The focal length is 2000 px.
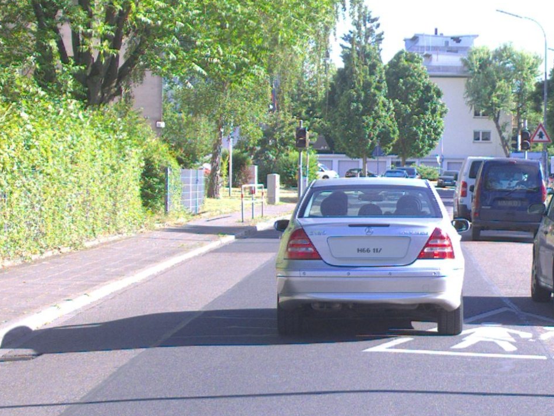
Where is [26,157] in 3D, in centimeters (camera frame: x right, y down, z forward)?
(-363, -72, 2911)

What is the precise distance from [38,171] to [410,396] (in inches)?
681

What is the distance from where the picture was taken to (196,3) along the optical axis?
1575 inches

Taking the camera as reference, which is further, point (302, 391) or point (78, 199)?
point (78, 199)

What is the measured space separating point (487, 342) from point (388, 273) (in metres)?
1.65

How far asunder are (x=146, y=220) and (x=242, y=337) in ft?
78.3

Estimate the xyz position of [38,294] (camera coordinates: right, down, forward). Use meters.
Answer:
(-2.74, 0.99, 23.16)

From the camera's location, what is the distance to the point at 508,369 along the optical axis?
15.7 m

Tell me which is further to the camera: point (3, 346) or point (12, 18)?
point (12, 18)

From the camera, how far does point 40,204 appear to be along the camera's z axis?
99.3 ft

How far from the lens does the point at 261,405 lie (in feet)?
43.1

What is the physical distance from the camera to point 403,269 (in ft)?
55.1

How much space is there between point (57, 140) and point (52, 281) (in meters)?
6.45

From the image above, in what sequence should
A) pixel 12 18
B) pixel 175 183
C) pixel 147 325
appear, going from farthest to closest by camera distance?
1. pixel 175 183
2. pixel 12 18
3. pixel 147 325

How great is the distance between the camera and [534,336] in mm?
18533

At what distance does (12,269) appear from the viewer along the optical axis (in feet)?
90.1

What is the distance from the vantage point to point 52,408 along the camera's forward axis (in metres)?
13.4

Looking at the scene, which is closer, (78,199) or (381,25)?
(78,199)

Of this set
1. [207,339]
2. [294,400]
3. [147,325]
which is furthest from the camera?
[147,325]

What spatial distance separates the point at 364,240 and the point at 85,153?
703 inches

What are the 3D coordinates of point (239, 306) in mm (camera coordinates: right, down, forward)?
(-418, 1091, 22456)

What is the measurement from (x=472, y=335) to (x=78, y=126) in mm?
17423

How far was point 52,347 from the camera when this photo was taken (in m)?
18.2
